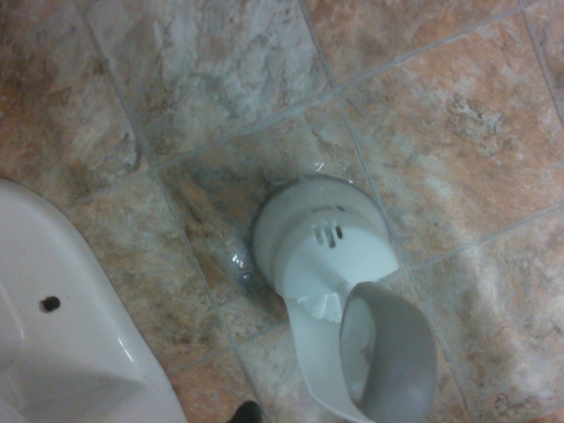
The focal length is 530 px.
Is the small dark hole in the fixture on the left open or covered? The small hole looks open.
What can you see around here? Patterned floor, glossy white fixture, white and grey plastic object
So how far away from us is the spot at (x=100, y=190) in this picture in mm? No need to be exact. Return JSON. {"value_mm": 537}
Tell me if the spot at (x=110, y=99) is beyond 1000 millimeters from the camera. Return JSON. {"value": false}
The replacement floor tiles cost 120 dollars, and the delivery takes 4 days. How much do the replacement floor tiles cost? 120 dollars
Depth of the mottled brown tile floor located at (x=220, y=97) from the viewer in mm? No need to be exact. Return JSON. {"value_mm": 529}
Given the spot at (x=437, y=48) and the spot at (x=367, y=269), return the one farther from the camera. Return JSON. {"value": "spot at (x=437, y=48)"}
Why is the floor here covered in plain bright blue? It isn't blue; the floor has a mottled pattern of browns and greys.
